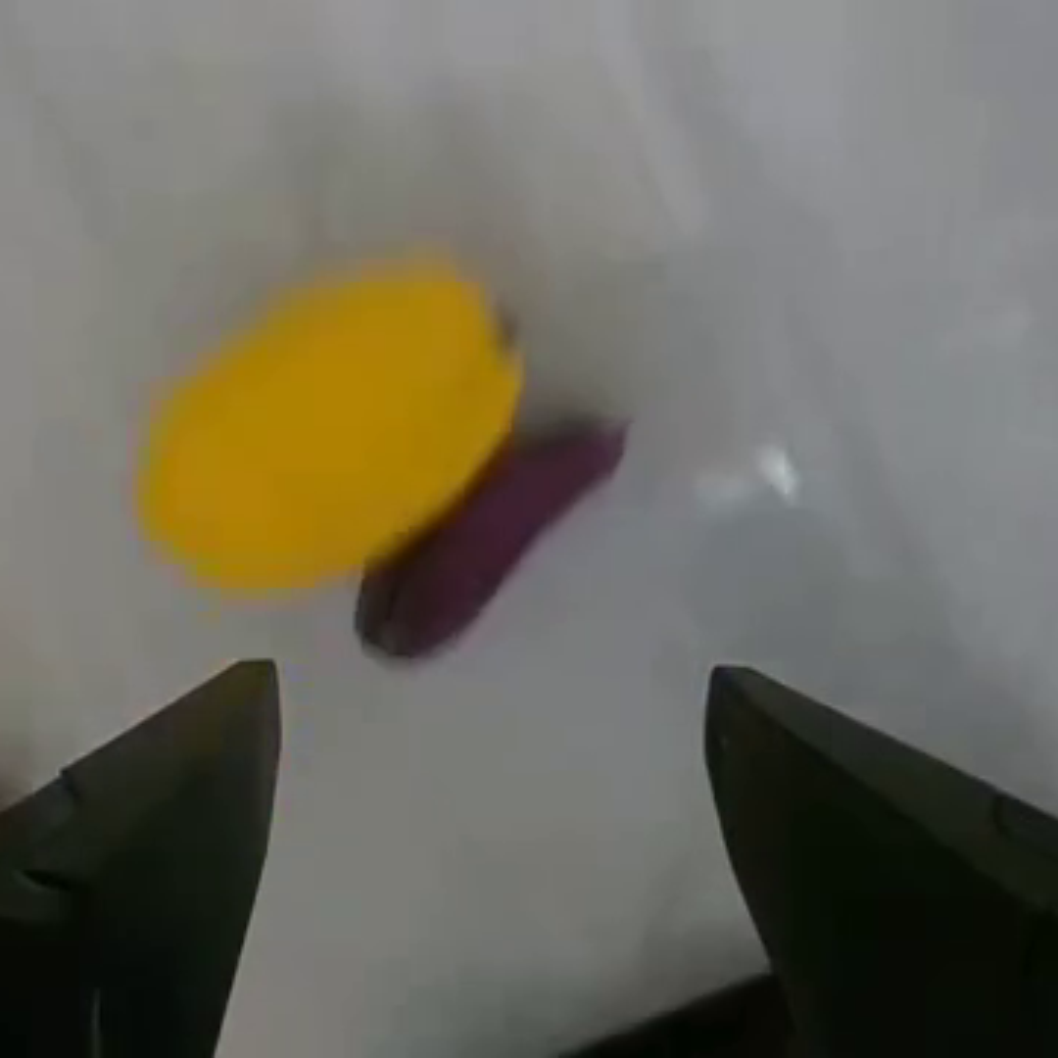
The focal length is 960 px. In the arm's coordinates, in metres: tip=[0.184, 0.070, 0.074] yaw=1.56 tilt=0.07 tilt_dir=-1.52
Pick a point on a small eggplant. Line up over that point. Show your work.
Small eggplant: at (486, 536)
Going straight down, the gripper lands at: (497, 522)
Gap right in the picture ≈ -0.002 m
Gap up in the picture ≈ -0.003 m
Picture right, in the arm's axes = (cos(yaw), sin(yaw)) = (cos(1.56), sin(1.56)) = (0.011, 1.000)
Picture up, in the arm's axes = (-sin(yaw), cos(yaw)) = (-1.000, 0.011)
Move = gap right · picture right + gap up · picture up = -0.002 · (0.011, 1.000) + (-0.003) · (-1.000, 0.011) = (0.003, -0.002) m
New position = tip + move = (0.184, 0.070) + (0.003, -0.002) = (0.187, 0.068) m
Length of the move = √(0.003² + (-0.002)²) = 0.004 m
Lined up to begin with (within 0.02 m)? 0.004 < 0.02, so yes
